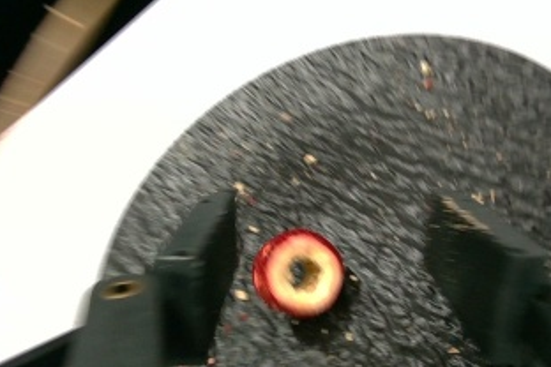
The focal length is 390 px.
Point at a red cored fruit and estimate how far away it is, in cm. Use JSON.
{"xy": [299, 269], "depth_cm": 13.1}
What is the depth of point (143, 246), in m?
0.19
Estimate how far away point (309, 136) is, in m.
0.19
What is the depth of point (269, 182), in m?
0.19
